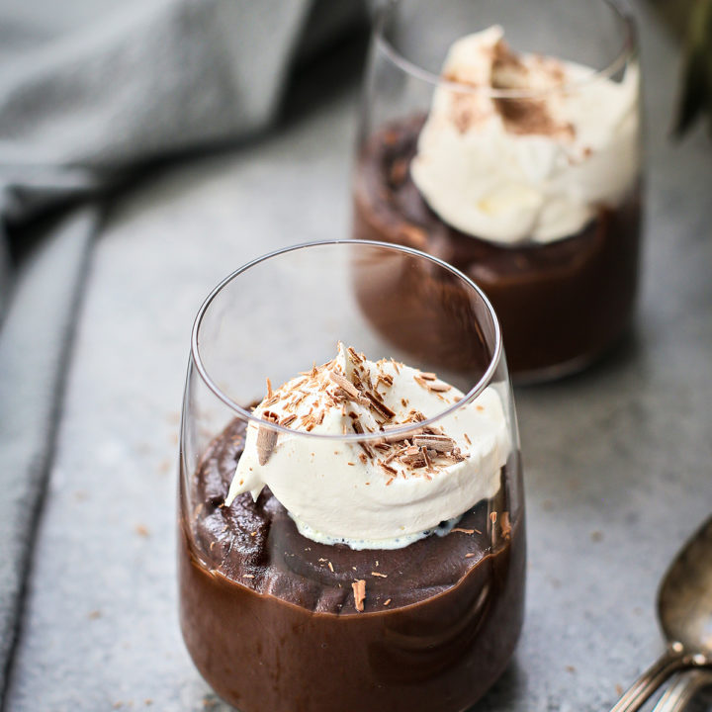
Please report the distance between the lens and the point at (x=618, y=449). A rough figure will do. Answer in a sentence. The camera sees the point at (x=618, y=449) at a depth of 50 cm.
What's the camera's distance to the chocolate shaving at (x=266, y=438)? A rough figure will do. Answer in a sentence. The chocolate shaving at (x=266, y=438) has a depth from the camera of 35 cm.
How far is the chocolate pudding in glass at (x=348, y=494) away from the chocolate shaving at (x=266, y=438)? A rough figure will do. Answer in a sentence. A straight line from the chocolate pudding in glass at (x=348, y=494) to the chocolate shaving at (x=266, y=438) would be 2 cm long.
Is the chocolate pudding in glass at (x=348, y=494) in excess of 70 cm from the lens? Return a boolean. False
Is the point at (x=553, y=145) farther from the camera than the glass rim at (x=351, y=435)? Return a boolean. True
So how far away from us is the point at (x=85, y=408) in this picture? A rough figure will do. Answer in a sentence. The depth of the point at (x=85, y=408) is 52 cm.
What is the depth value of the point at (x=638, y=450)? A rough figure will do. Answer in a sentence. The range from the camera to the point at (x=638, y=450) is 50 cm.
